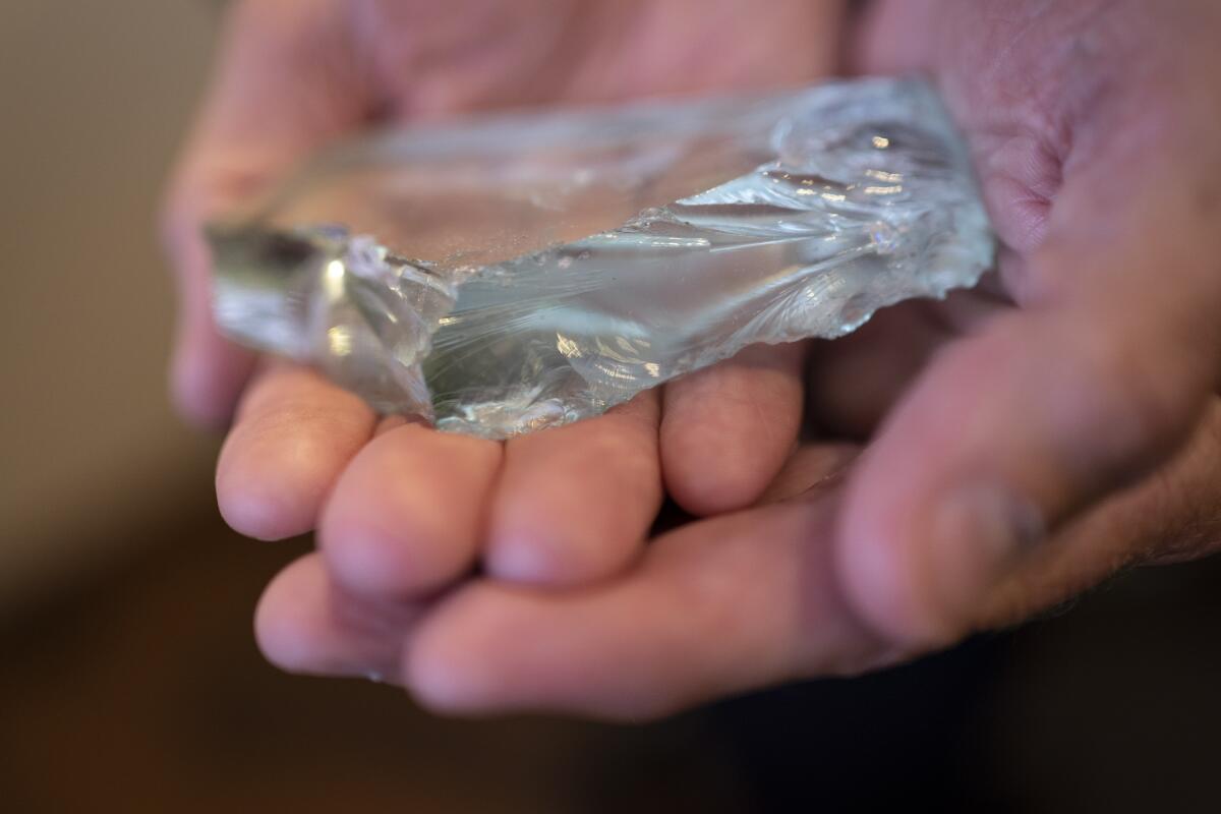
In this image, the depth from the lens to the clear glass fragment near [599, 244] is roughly 16.5 cm.
